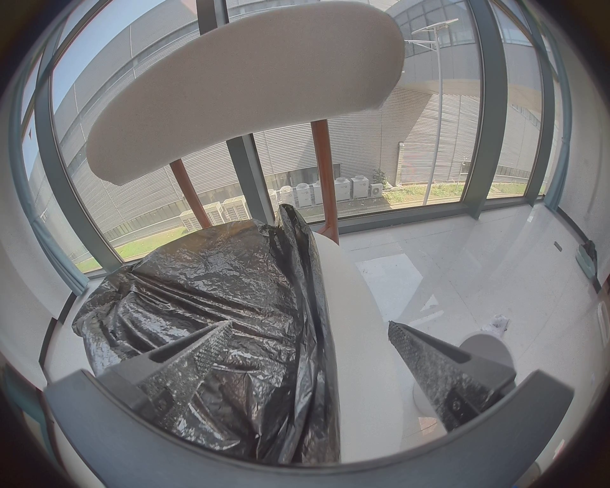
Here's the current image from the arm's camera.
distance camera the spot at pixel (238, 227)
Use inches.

8.8 in.

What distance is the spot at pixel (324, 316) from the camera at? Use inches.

5.4 in.

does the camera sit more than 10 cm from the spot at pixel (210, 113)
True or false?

True.

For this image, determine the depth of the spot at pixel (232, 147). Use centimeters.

51.0 cm.

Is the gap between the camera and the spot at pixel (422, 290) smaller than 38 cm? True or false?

False.

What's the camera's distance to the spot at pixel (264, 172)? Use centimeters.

73.7 cm.

